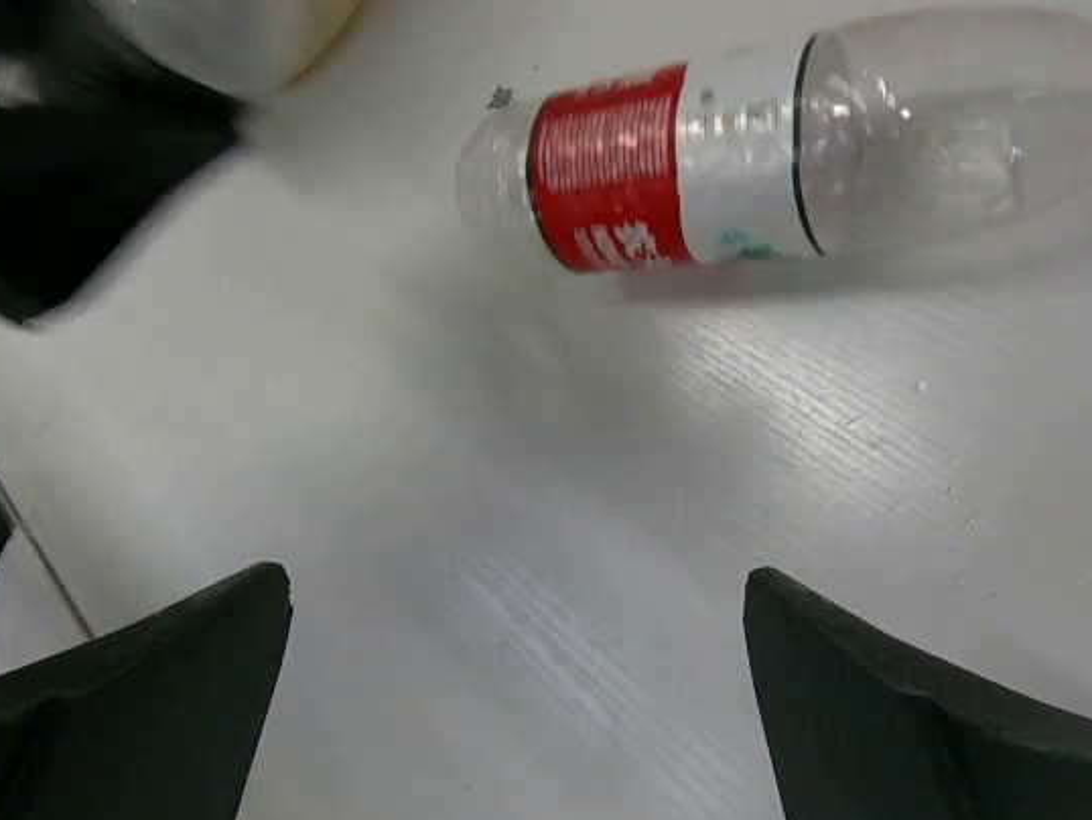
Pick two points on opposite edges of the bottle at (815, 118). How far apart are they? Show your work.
Real size ≈ 6.1 cm
Opposite edges: (798, 42), (846, 252)
Size in pixels = √((846 - 798)² + (252 - 42)²) = 215 px
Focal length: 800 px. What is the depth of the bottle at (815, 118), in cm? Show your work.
Depth = focal length × real size / size in pixels = 800 × 6.1 / 215 = 22.7 cm
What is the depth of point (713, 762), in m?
0.273
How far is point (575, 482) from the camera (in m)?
0.314
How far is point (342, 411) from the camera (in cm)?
39.3
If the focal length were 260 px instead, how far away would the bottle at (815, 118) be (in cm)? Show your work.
Depth = focal length × real size / size in pixels = 260 × 6.1 / 215 = 7.4 cm
